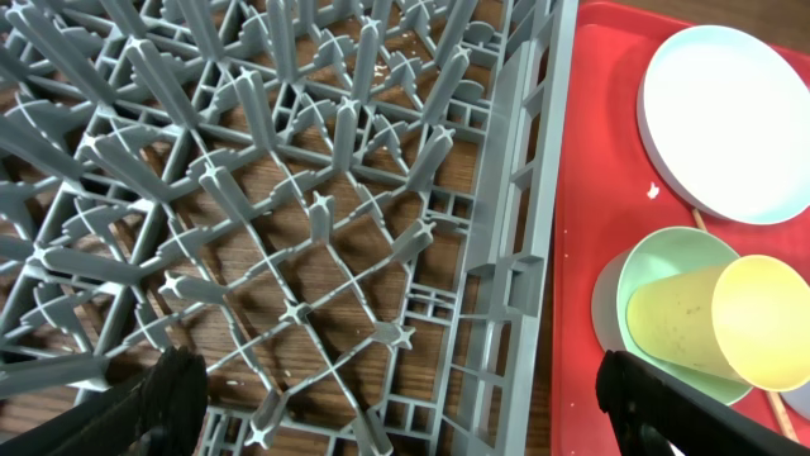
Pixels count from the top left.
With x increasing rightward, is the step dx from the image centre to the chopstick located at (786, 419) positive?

yes

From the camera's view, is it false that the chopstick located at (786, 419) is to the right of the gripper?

no

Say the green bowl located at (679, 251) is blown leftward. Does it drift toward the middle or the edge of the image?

the middle

